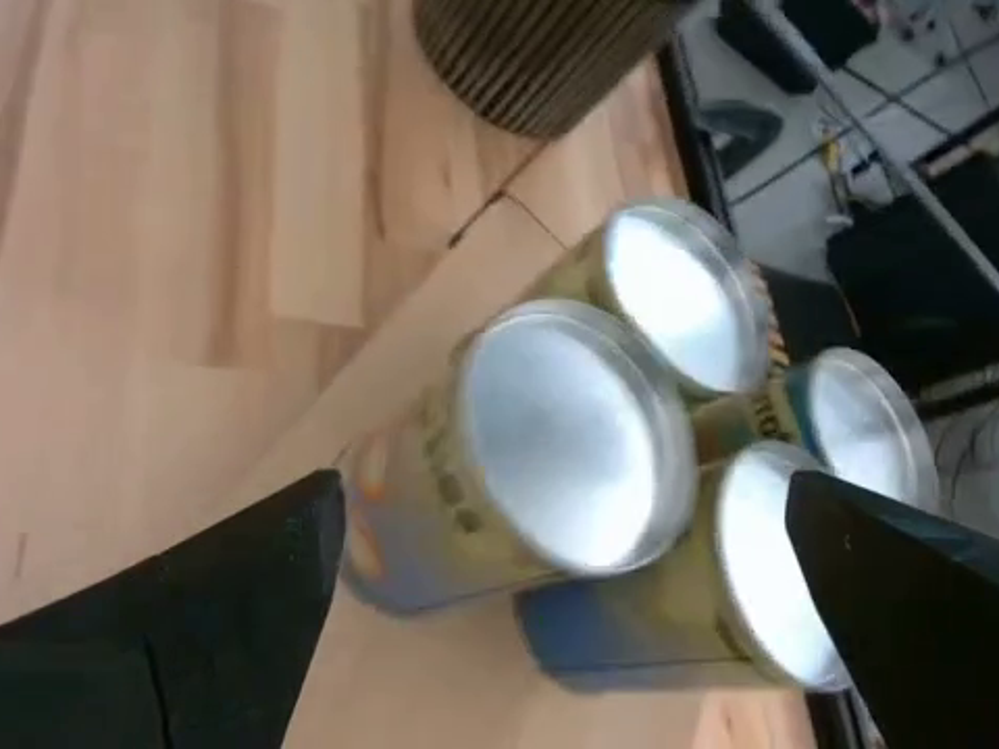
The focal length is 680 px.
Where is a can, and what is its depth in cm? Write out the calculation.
Position in the image: (521, 487)
Edge pixels: (483, 330), (532, 584)
Span in pixels = sqrt((532 - 483)**2 + (584 - 330)**2) = 259 px
Actual span ~ 5.9 cm
Depth = focal length * actual span / span in pixels = 680 * 5.9 / 259 = 15.5 cm
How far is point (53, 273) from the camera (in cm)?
23.9
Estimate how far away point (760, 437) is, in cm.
22.9
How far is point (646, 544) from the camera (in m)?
0.15
